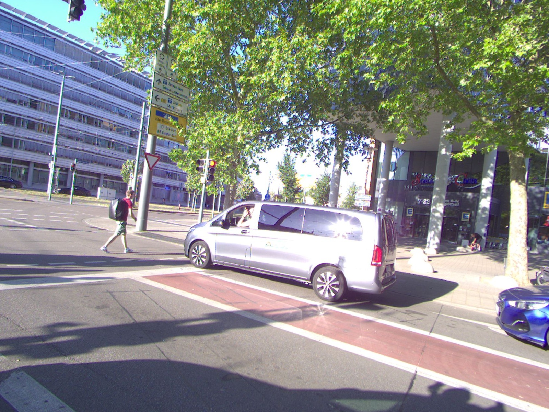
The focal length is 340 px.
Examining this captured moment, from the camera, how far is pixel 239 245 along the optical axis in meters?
7.88

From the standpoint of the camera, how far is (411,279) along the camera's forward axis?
10.3 metres

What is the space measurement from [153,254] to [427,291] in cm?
768

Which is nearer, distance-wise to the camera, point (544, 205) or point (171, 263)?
point (171, 263)

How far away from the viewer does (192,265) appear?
8845 mm

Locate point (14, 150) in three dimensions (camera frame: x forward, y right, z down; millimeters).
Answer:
(51205, -40252, -8296)

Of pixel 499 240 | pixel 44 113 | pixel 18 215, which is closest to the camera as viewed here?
pixel 18 215

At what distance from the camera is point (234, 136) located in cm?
1449

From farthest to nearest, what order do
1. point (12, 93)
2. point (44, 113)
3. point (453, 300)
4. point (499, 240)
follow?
point (44, 113), point (12, 93), point (499, 240), point (453, 300)

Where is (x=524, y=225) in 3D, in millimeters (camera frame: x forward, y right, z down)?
(11803, 8444, 629)

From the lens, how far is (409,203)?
36.0 m

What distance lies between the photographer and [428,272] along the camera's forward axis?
12761 mm

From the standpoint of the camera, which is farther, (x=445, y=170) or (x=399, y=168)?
(x=399, y=168)

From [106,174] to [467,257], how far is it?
61.7 m

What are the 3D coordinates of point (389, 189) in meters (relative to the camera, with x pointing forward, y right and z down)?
(40.19, 13.36, -1.84)

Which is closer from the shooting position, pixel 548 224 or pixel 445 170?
pixel 445 170

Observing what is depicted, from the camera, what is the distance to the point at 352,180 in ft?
181

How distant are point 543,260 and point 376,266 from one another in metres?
27.5

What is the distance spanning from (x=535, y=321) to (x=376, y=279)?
2378mm

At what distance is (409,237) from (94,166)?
181ft

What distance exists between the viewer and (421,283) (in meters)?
9.88

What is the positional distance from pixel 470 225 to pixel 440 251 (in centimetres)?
918

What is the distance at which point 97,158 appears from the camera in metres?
62.2
